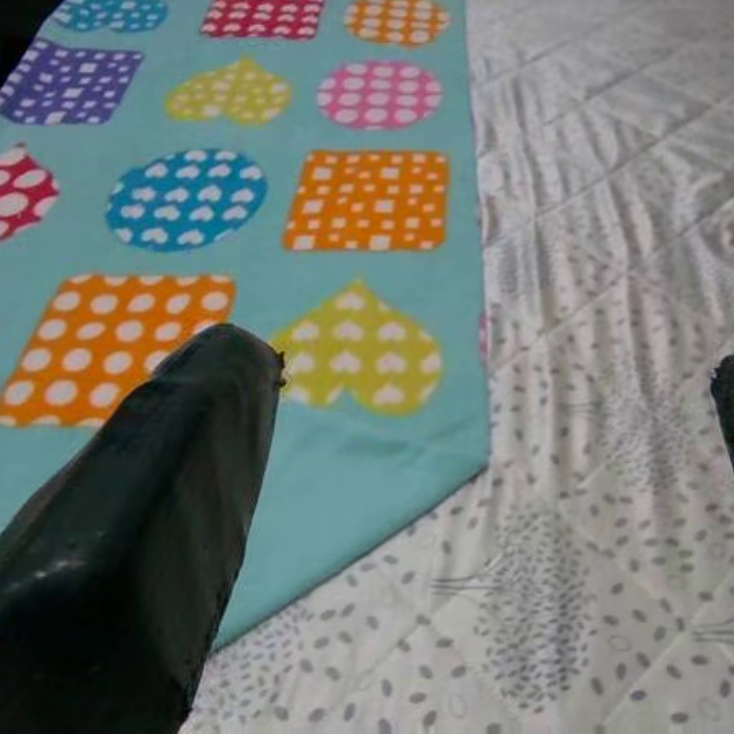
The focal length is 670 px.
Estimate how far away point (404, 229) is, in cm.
57.0
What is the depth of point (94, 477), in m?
0.062
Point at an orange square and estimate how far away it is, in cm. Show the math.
Position in the image: (105, 332)
Edges: (1, 421), (174, 275)
Size in the image = √((174 - 1)² + (421 - 275)²) = 226 px
Real size ≈ 15.5 cm
Depth = focal length · real size / size in the image = 670 · 15.5 / 226 = 46.0 cm
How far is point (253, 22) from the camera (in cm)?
79.4
